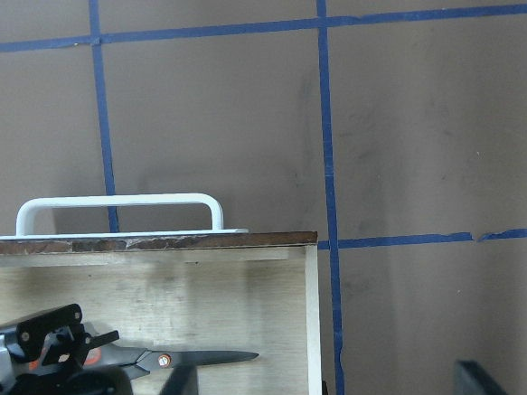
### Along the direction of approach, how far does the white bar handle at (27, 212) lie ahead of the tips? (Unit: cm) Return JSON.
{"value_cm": 18.7}

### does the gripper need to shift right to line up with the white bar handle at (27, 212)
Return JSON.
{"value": false}

